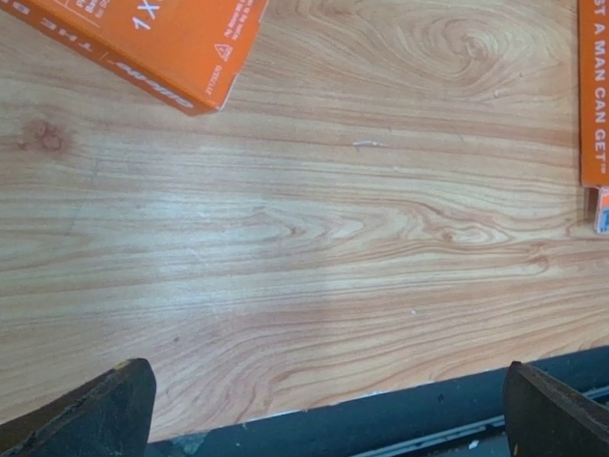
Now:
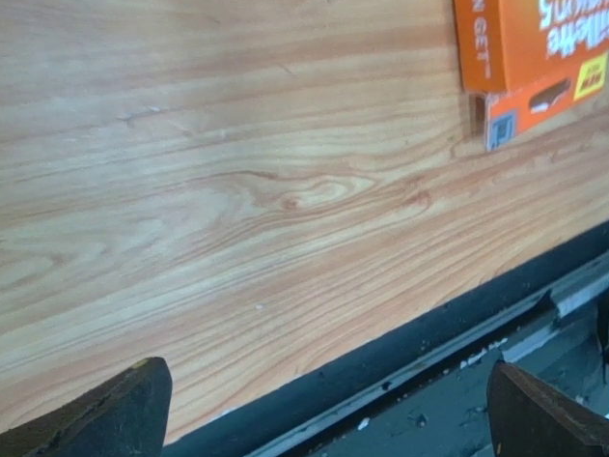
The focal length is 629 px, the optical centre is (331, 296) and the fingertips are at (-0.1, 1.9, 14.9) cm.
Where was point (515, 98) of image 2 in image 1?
out of view
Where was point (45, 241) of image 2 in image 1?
[289, 215]
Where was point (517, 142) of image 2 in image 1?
out of view
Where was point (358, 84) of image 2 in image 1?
[506, 160]
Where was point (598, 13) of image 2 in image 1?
out of view
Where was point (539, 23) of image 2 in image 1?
out of view
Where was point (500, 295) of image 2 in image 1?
[592, 374]
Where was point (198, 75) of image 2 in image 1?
[404, 128]
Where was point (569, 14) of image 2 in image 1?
out of view
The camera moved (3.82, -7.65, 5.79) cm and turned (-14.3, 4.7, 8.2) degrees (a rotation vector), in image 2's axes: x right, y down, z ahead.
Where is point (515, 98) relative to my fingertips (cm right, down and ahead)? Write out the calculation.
In image 1: out of view, so can't triangulate
Estimated depth ≈ 28.5 cm
Right of the camera = (x - centre x) * depth / focal length = (515 - 331) * 28.5 / 629 = 8.3 cm
Down from the camera = (y - centre y) * depth / focal length = (98 - 296) * 28.5 / 629 = -9.0 cm
From the fingertips = (right, down, depth) - fingertips = (8.3, -9.0, 28.5) - (-0.1, 1.9, 14.9) = (8.4, -10.9, 13.6) cm
Would closing now pinch that exact spot? no
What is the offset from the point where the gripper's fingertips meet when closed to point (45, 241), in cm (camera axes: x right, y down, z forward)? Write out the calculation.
In image 1: (289, 215)
Lens distortion: small
With the camera's turn undone = (289, 215) rotated by (14.3, -4.7, -8.2) degrees = (208, 57)
Shift in y = 57 - 241 = -184 px
Pixels from centre = 57 - 296 = -239 px
Depth = (focal length * move down - pixels from centre * move ahead) / shift = (629 * (-7.65) - (-239) * 5.79) / (-184) = (-4811.85 - (-1383.81)) / (-184) = -3428.04 / (-184) = 18.6 cm
Right of the camera = (x - centre x) * depth / focal length = (45 - 331) * 18.6 / 629 = -8.5 cm
Down from the camera = (y - centre y) * depth / focal length = (241 - 296) * 18.6 / 629 = -1.6 cm
From the fingertips = (right, down, depth) - fingertips = (-8.5, -1.6, 18.6) - (-0.1, 1.9, 14.9) = (-8.4, -3.5, 3.7) cm
Would closing now pinch that exact spot? no
